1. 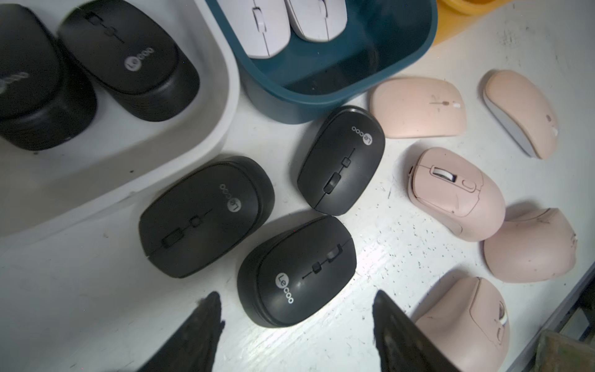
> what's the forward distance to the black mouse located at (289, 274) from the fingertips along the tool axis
Around 4.2 cm
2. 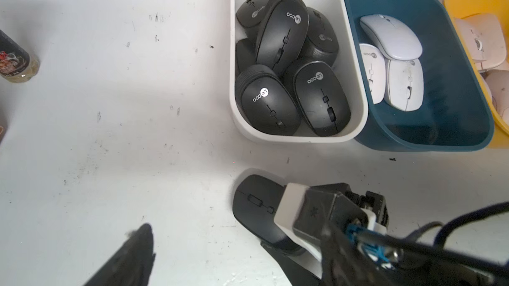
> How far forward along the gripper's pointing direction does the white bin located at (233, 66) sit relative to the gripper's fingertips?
Around 17.6 cm
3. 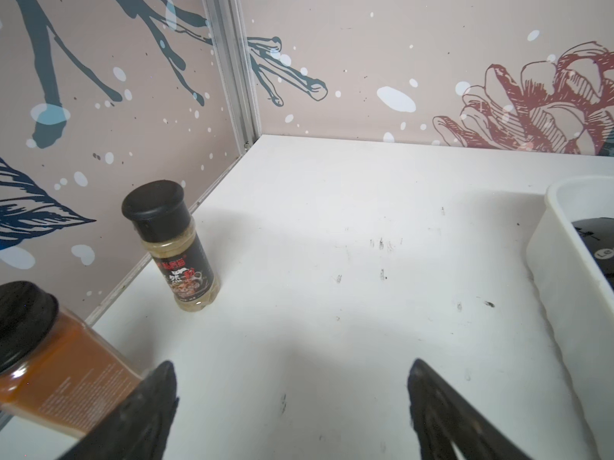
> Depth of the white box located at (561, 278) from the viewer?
Around 17.0 cm
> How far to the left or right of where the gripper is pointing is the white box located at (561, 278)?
17.9 cm to the right
